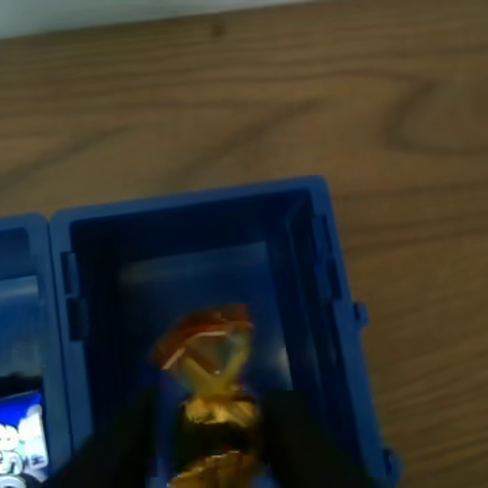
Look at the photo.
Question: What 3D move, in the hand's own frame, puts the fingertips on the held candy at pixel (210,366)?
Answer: Approximately 0.2 centimeters left, 1.2 centimeters up and 0.7 centimeters back.

